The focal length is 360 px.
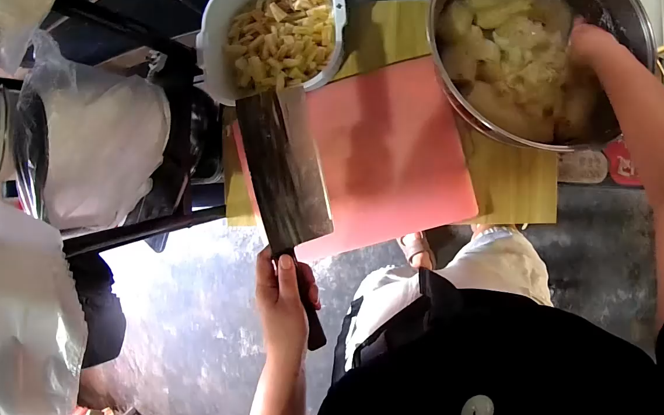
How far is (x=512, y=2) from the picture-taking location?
418 millimetres

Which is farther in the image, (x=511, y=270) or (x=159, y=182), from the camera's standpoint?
(x=159, y=182)

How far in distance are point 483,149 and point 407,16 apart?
272 millimetres

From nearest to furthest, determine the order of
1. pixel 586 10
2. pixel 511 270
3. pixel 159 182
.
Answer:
pixel 586 10
pixel 511 270
pixel 159 182

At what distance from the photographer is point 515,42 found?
43.7 cm

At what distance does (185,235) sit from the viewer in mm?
1429

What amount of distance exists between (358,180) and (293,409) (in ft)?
1.189

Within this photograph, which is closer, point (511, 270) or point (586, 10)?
point (586, 10)

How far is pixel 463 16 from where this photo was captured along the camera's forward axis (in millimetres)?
445

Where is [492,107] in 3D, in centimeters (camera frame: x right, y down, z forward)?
(21.7, -14.3, 45.2)

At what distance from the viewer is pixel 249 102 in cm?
37.2

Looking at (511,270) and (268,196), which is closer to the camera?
(268,196)

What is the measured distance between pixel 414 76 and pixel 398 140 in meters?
0.110

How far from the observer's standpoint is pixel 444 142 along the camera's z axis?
54.7 cm

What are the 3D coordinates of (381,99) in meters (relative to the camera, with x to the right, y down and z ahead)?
(0.075, -0.176, 0.564)

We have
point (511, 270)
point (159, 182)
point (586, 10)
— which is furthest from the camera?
point (159, 182)

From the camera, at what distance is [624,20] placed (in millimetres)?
335

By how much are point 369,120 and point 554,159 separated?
31.6 cm

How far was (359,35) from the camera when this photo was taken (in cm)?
59.3

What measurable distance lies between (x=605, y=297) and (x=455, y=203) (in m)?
1.020

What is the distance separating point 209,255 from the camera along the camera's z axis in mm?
1411

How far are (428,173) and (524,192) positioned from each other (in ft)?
0.541

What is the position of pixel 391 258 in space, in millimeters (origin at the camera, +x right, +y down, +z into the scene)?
(211, 183, 1268)
